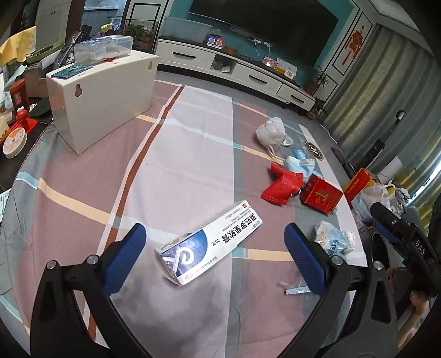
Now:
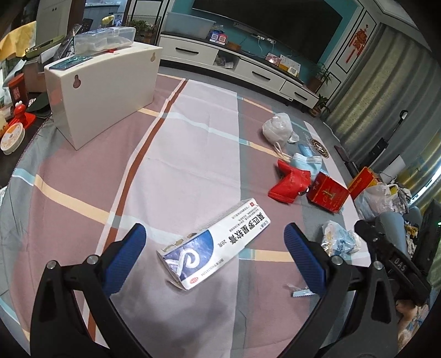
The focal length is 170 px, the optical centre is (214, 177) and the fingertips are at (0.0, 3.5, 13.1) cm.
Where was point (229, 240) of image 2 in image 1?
[222, 239]
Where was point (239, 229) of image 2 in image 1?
[232, 229]
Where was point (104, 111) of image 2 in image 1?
[104, 118]
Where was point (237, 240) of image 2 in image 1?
[230, 239]
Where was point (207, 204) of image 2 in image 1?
[202, 206]
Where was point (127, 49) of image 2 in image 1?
[125, 57]
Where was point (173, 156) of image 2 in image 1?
[170, 160]
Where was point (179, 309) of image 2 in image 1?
[175, 304]
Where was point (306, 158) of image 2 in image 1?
[299, 161]
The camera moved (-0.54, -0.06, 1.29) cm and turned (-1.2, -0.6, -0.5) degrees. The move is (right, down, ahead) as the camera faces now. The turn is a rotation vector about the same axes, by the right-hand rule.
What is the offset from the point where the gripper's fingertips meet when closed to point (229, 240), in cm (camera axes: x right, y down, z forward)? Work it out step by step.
In image 1: (222, 239)
Lens distortion: small
Corrected for the turn = (222, 239) rotated by (1.2, 0.6, 0.5) degrees = (223, 235)
Parallax in x = 223 - 229 = -6 px, too small to triangulate
Depth by eye ≈ 16.8 cm
Right of the camera ≈ 1.6 cm
Down from the camera ≈ 6.6 cm
From the fingertips = (right, down, depth) - fingertips = (1.6, 6.6, 16.8) - (0.0, 3.5, 13.1) = (1.6, 3.1, 3.7) cm
Between the fingers? no
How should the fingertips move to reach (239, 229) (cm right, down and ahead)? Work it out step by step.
In image 1: (232, 229)
Lens distortion: small
Corrected for the turn = (232, 229) rotated by (1.2, 0.6, 0.5) degrees = (233, 225)
Parallax in x = 233 - 239 = -6 px, too small to triangulate
Depth by eye ≈ 17.9 cm
Right of the camera ≈ 2.8 cm
Down from the camera ≈ 5.8 cm
From the fingertips = (right, down, depth) - fingertips = (2.8, 5.8, 17.9) - (0.0, 3.5, 13.1) = (2.8, 2.3, 4.8) cm
Between the fingers? no
